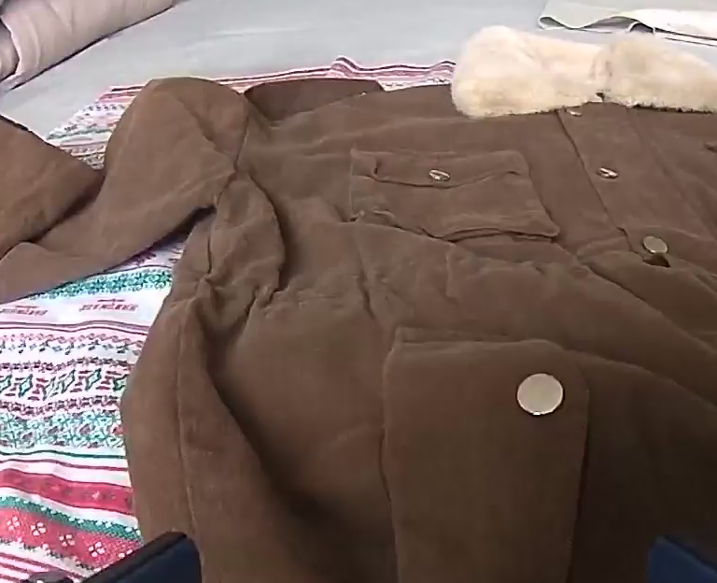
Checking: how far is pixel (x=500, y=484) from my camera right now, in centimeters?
Its depth is about 20.3 centimeters.
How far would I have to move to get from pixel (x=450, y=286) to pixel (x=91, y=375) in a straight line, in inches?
Roughly 7.3 inches in a straight line.
